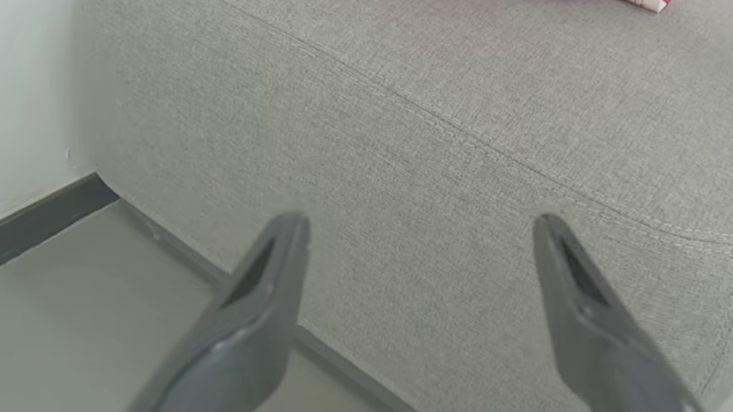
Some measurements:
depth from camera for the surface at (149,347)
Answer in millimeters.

548 mm.

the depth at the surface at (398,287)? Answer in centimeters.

37 cm.

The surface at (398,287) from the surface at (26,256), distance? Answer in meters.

0.44 m.

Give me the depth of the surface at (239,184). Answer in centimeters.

41 cm.

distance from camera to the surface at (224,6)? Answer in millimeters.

382 mm.

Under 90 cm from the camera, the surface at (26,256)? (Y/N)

Y.

